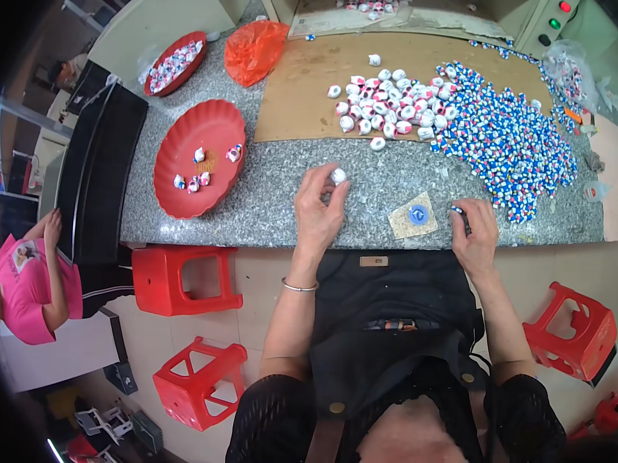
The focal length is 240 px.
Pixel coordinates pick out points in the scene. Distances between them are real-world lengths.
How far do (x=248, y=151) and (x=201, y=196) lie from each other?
0.133m

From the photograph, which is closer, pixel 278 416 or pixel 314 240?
pixel 278 416

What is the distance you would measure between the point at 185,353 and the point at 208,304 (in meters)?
0.516

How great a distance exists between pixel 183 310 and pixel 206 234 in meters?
0.629

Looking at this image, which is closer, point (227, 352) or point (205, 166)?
point (205, 166)

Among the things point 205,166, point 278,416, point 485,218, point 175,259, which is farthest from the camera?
point 175,259

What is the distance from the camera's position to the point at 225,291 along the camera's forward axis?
1104 mm

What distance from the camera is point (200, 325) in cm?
129.2

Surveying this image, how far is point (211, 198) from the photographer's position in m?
0.449

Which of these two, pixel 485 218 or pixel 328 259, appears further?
pixel 328 259

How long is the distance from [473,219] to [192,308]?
3.433ft

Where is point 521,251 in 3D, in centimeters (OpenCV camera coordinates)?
(103.2, 10.6, 81.7)

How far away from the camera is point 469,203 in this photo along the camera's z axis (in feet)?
0.931

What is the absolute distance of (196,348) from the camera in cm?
114.7

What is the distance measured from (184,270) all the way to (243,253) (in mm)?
380

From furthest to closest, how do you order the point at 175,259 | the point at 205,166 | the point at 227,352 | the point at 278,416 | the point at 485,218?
the point at 227,352 > the point at 175,259 > the point at 205,166 > the point at 485,218 > the point at 278,416

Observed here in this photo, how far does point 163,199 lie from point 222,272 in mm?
736

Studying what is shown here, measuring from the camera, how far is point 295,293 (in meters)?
0.350

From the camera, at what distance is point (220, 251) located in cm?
111.1

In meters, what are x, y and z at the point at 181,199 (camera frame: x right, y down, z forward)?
(-0.267, -0.064, 0.440)

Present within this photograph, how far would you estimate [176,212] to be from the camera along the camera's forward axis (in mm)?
420

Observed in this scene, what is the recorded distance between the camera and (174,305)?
0.810 m

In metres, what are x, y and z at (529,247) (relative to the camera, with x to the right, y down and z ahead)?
(1.073, 0.084, 0.793)
